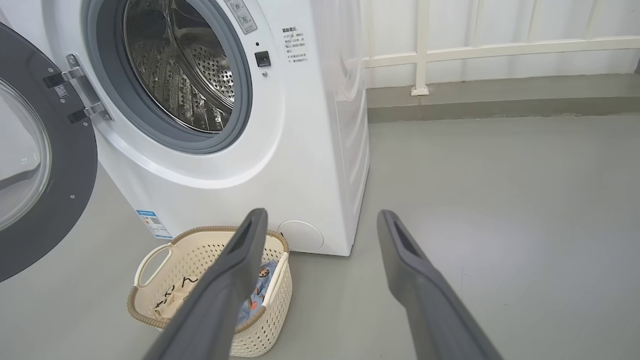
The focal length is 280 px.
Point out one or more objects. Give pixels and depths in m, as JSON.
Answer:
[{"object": "white railing", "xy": [518, 48], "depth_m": 0.986}, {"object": "door", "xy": [3, 154], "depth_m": 0.434}]

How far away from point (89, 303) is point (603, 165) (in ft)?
4.441

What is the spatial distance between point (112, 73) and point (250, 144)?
0.297 meters

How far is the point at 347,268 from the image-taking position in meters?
0.621

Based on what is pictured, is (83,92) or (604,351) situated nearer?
(604,351)

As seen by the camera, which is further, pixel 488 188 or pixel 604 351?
pixel 488 188

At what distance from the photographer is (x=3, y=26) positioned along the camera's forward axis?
1.317 ft

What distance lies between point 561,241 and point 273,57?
66.3cm

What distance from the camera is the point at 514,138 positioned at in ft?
2.977

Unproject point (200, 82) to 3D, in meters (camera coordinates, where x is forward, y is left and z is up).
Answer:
(0.692, 0.302, 0.245)

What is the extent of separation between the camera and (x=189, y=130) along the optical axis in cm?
58.8

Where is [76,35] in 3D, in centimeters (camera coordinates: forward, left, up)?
(45.5, 42.5, 25.1)

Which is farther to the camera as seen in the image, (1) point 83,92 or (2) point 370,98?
(2) point 370,98

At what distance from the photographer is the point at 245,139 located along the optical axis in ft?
1.688

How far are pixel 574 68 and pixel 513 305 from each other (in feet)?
3.546

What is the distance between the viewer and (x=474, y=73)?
1.166 m

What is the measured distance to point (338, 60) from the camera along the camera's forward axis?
0.469 meters

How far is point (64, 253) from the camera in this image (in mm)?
820
